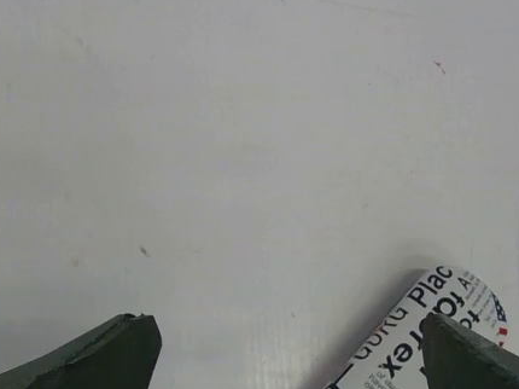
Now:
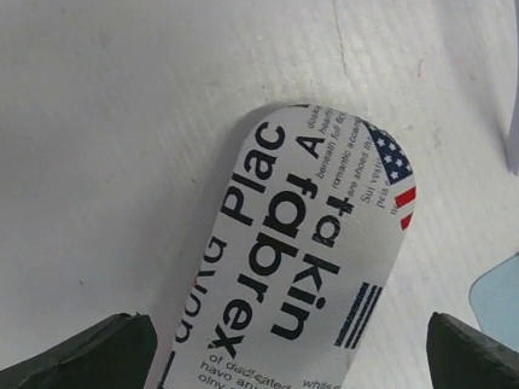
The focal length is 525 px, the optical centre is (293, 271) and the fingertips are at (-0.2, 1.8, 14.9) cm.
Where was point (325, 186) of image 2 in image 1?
[468, 304]
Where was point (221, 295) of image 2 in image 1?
[396, 338]
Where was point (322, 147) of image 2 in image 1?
[470, 287]
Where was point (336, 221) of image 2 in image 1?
[470, 323]
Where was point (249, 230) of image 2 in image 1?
[423, 309]
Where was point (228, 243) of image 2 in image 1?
[409, 312]
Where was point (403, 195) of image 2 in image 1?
[502, 329]
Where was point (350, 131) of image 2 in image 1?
[483, 286]
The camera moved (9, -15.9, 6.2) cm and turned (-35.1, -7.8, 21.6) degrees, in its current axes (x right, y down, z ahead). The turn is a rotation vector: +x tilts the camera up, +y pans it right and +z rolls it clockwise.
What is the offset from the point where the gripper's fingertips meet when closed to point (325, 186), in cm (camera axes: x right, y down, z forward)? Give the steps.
In image 1: (468, 304)
Lens distortion: small
Without the rotation = (468, 304) rotated by (35.1, 7.8, -21.6) degrees = (530, -166)
Parallax in y = -166 - 186 = -352 px
Pixels from centre = -166 - 271 = -437 px
Depth = (focal length * move down - pixels from centre * move ahead) / parallax = (525 * (-15.9) - (-437) * 6.2) / (-352) = (-8347.5 - (-2709.4)) / (-352) = -5638.1 / (-352) = 16.0 cm
Right of the camera = (x - centre x) * depth / focal length = (325 - 293) * 16.0 / 525 = 1.0 cm
Down from the camera = (y - centre y) * depth / focal length = (186 - 271) * 16.0 / 525 = -2.6 cm
From the fingertips = (right, down, depth) - fingertips = (1.0, -2.6, 16.0) - (-0.2, 1.8, 14.9) = (1.2, -4.4, 1.1) cm
Between the fingers? no
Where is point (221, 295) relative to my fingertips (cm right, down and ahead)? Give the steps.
In image 1: (396, 338)
Lens distortion: small
Without the rotation = (396, 338) rotated by (35.1, 7.8, -21.6) degrees = (447, -74)
Parallax in y = -74 - 295 = -369 px
Pixels from centre = -74 - 271 = -345 px
Depth = (focal length * move down - pixels from centre * move ahead) / parallax = (525 * (-15.9) - (-345) * 6.2) / (-369) = (-8347.5 - (-2139)) / (-369) = -6208.5 / (-369) = 16.8 cm
Right of the camera = (x - centre x) * depth / focal length = (221 - 293) * 16.8 / 525 = -2.3 cm
Down from the camera = (y - centre y) * depth / focal length = (295 - 271) * 16.8 / 525 = 0.8 cm
From the fingertips = (right, down, depth) - fingertips = (-2.3, 0.8, 16.8) - (-0.2, 1.8, 14.9) = (-2.1, -1.0, 1.9) cm
Between the fingers? no
